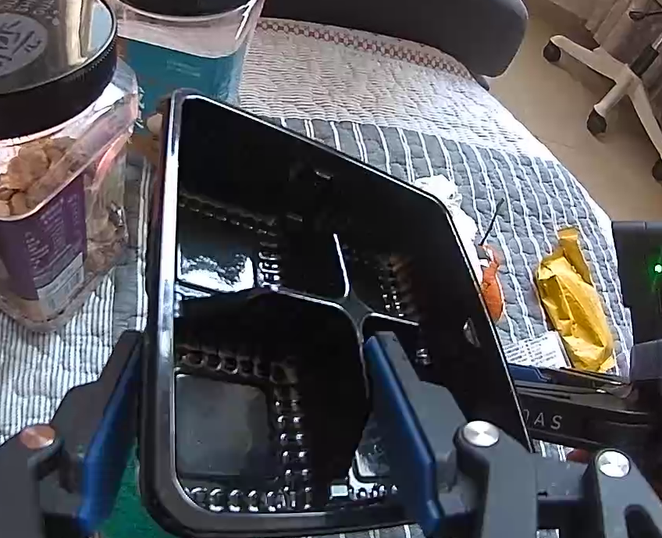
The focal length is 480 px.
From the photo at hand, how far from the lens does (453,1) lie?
0.474 m

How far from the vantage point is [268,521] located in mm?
89

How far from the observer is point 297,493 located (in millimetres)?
117

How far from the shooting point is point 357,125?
399 mm

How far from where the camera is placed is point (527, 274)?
0.402 meters

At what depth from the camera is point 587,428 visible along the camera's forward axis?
17.2cm

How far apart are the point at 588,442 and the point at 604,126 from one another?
1304 mm

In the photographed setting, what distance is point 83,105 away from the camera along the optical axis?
0.147 meters

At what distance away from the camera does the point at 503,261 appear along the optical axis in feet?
1.305

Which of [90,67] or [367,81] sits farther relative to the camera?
[367,81]

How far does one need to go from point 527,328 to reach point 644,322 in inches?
7.82

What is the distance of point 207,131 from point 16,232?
3.50 inches

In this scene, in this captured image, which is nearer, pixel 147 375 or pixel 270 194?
pixel 147 375

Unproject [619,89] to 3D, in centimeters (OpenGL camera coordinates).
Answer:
(92.9, 52.1, -123.3)

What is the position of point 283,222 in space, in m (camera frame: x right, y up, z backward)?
(-0.017, 0.017, -0.173)

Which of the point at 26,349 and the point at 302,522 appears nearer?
the point at 302,522

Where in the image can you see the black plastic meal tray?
[278, 294]

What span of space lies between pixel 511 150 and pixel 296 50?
247 millimetres
